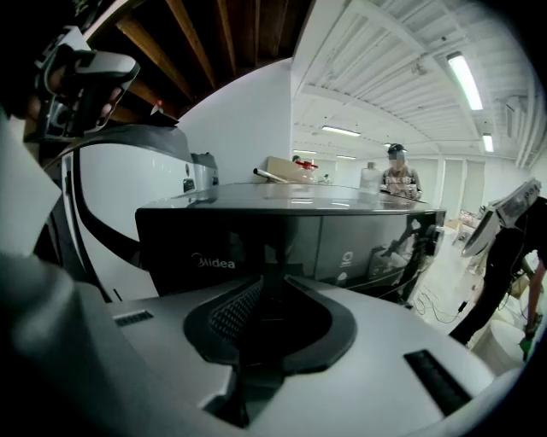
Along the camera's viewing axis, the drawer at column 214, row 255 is eleven centimetres out.
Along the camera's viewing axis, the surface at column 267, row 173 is eighty-two centimetres out.
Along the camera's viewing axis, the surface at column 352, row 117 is two hundred forty-seven centimetres out.
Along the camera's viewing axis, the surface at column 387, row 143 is three hundred thirty-five centimetres out.
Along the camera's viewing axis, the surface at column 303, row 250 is eleven centimetres out.
